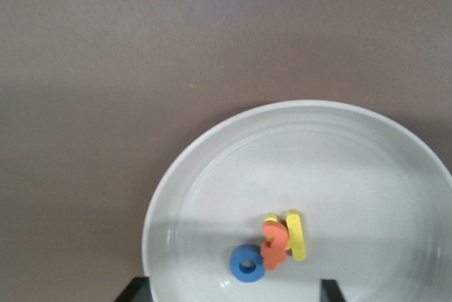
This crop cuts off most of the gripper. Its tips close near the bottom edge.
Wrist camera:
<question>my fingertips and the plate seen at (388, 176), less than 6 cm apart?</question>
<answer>No</answer>
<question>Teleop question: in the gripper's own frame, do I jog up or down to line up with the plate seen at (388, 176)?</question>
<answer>Up</answer>
